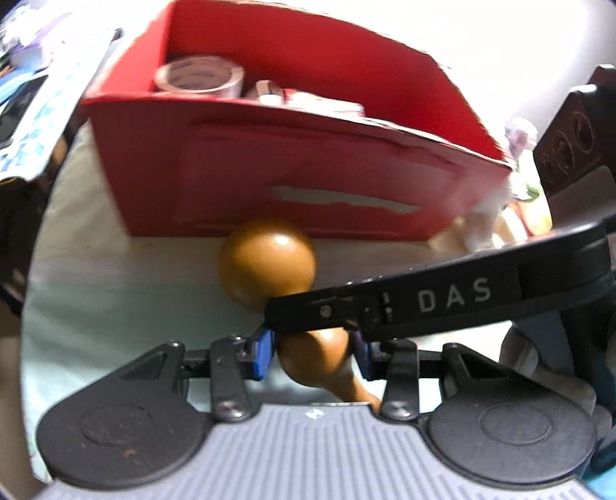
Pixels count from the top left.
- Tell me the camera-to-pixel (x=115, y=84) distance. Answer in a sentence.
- The depth of pixel (x=115, y=84) is 0.108 m.
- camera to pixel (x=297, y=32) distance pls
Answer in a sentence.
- From the lens, pixel (x=297, y=32) is about 0.228 m away.
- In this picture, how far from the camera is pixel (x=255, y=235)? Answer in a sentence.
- The distance from the camera to pixel (x=255, y=235) is 0.155 m.
